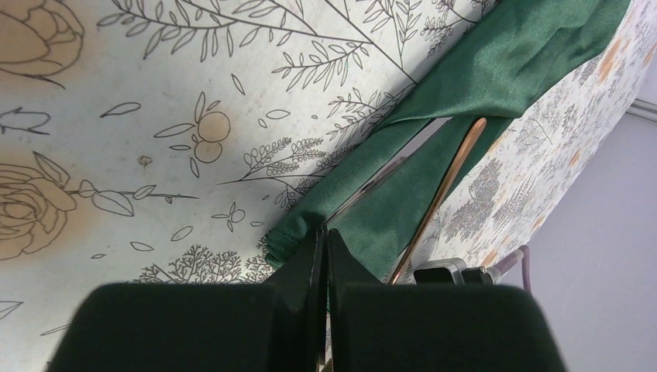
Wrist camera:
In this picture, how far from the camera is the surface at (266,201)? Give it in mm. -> Estimated at 126 millimeters.
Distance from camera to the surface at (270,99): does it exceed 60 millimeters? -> yes
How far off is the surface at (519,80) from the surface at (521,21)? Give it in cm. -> They're about 3.4 centimeters apart.
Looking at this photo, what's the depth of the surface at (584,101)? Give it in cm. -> The surface at (584,101) sits about 41.2 centimeters away.
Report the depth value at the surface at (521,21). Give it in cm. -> 15.4 centimeters from the camera.
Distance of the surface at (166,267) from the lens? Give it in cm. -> 11.1 centimeters or so.
